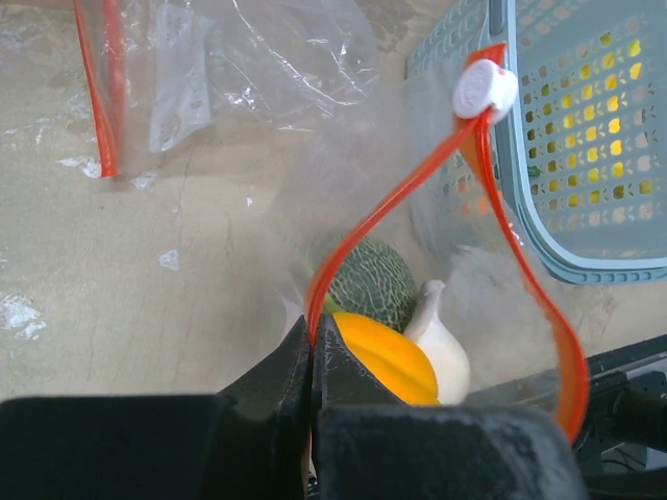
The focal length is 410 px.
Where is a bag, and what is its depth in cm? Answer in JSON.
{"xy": [174, 67], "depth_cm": 34.8}
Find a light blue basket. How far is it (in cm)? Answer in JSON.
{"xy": [585, 124], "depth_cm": 41.7}
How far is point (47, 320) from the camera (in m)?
0.300
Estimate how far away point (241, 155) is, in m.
0.368
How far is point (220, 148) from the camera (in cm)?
36.0
